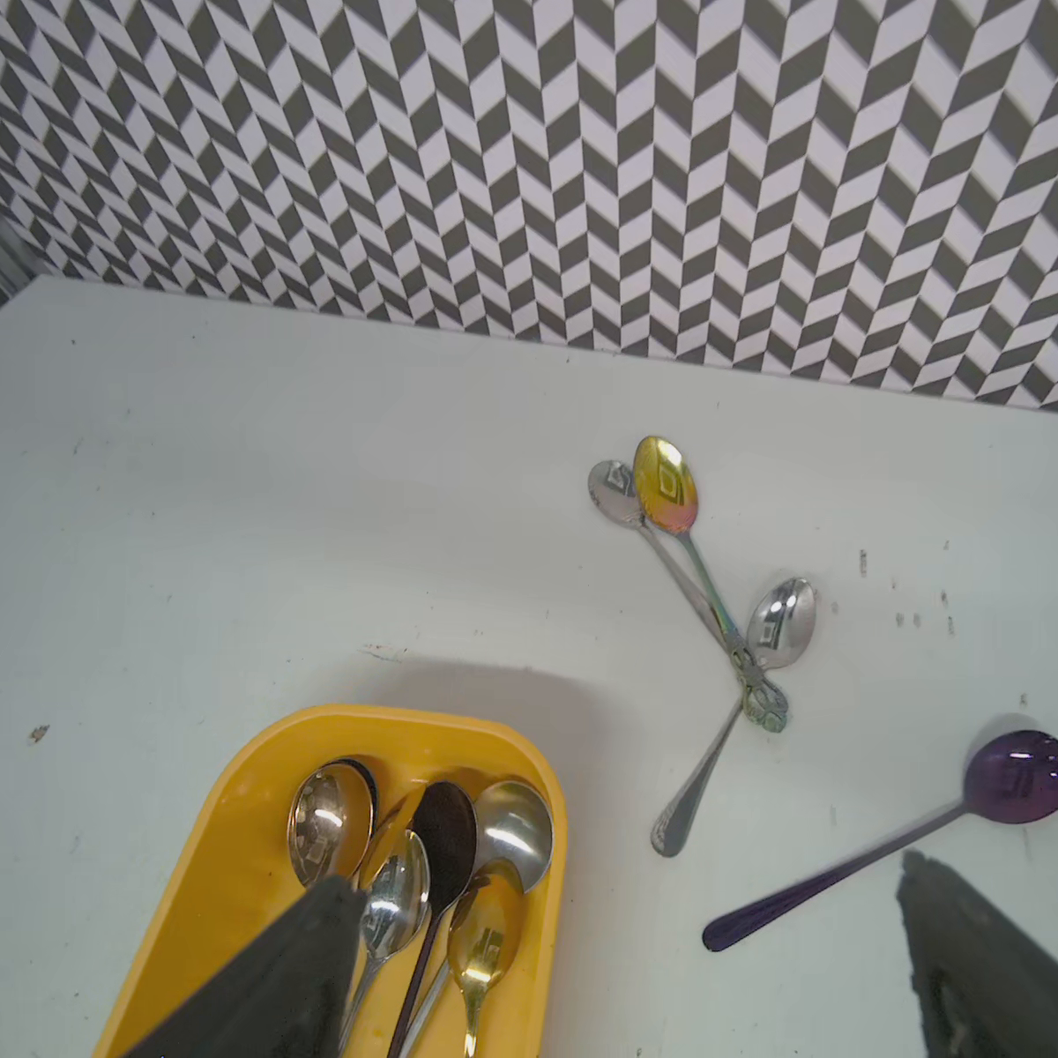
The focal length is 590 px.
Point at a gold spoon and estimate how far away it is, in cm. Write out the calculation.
Location: (488, 916)
Edge pixels: (448, 950), (511, 964)
Apparent size = sqrt((511 - 448)**2 + (964 - 950)**2) = 65 px
Actual size ~ 3.1 cm
Distance from the camera = focal length * actual size / apparent size = 590 * 3.1 / 65 = 28.1 cm
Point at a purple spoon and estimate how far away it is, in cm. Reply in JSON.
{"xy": [1023, 773], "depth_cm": 30.9}
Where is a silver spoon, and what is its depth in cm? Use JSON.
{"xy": [782, 622], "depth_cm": 36.1}
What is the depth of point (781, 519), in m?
0.42
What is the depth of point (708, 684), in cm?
35.7
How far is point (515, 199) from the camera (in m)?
0.42
